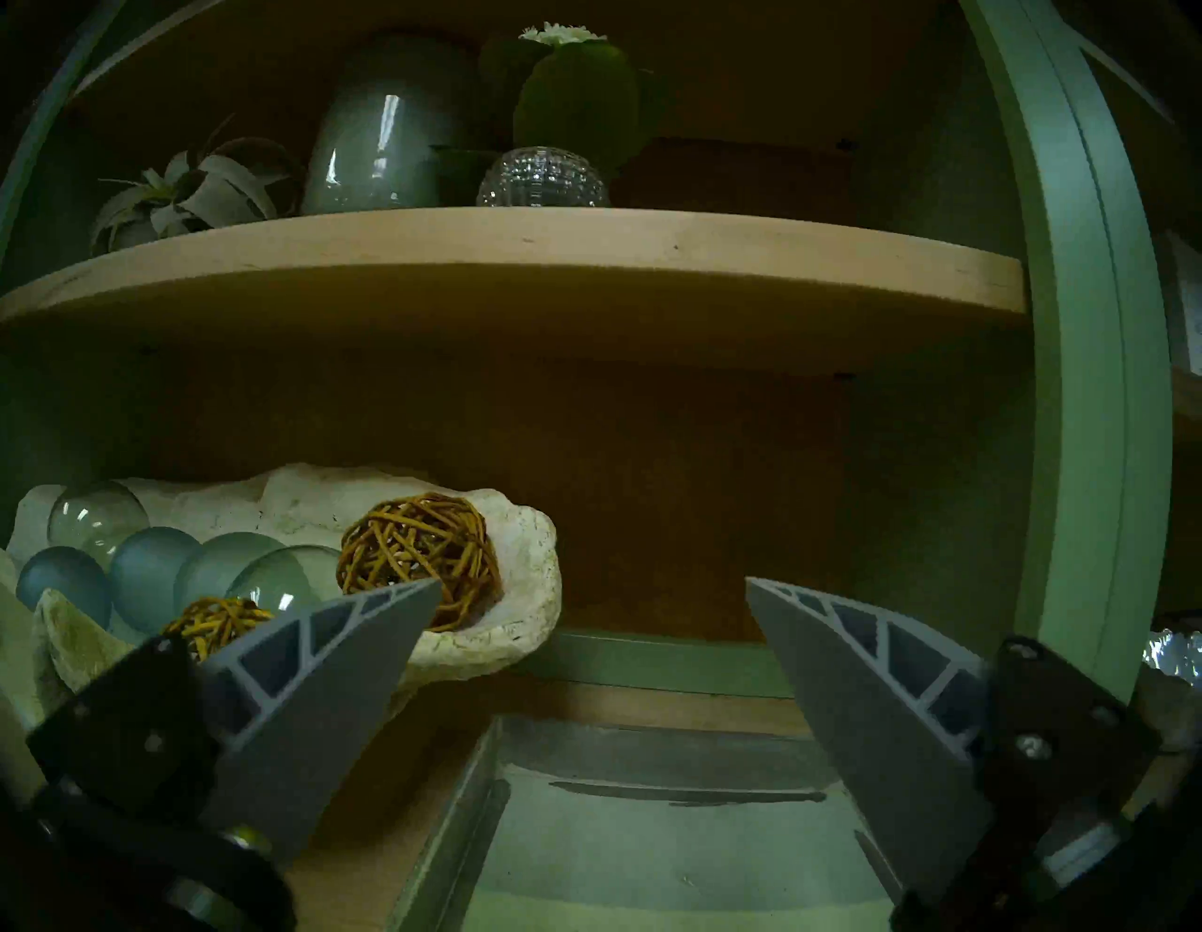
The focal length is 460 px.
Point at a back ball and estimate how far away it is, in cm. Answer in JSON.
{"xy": [419, 552], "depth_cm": 21.9}
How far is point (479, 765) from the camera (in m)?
0.265
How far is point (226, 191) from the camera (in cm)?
28.1
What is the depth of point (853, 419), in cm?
43.6
